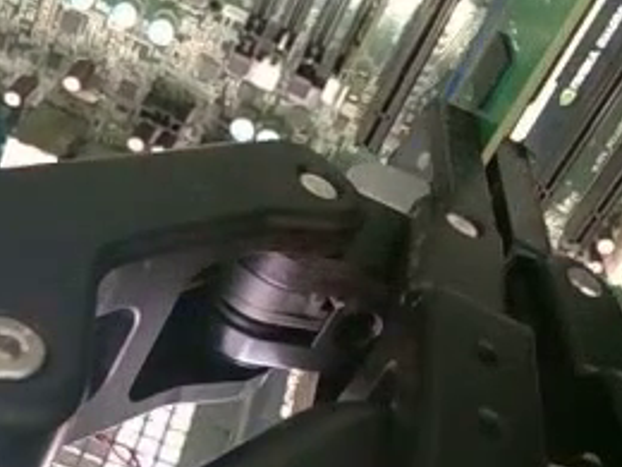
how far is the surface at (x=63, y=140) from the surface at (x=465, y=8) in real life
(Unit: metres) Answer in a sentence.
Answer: Between the surface at (x=465, y=8) and the surface at (x=63, y=140), the distance is 0.138 m.
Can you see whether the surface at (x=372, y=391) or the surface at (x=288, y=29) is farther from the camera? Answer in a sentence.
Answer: In terms of distance to the camera, between the surface at (x=372, y=391) and the surface at (x=288, y=29) the larger belongs to the surface at (x=288, y=29).
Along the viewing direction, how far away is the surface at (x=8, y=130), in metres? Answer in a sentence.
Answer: Measured from the camera, the surface at (x=8, y=130) is 0.326 m away.
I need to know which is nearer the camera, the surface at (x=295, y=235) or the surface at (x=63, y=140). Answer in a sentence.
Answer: Of the surface at (x=295, y=235) and the surface at (x=63, y=140), the one in front from the camera's view is the surface at (x=295, y=235).
